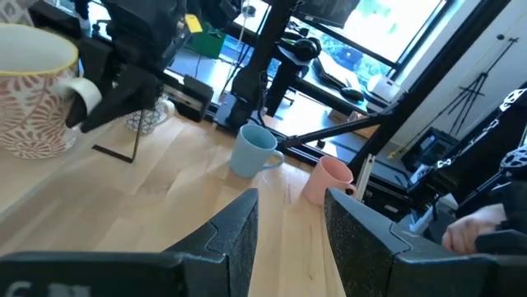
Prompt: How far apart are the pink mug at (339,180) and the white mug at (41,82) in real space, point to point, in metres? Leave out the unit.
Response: 0.583

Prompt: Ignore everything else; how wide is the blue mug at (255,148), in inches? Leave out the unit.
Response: 4.4

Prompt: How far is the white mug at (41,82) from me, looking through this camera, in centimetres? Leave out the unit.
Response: 21.2

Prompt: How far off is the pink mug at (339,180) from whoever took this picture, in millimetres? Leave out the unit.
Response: 652

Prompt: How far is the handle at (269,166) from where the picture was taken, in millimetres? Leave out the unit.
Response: 624

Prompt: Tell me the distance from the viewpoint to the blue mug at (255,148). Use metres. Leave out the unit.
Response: 0.561

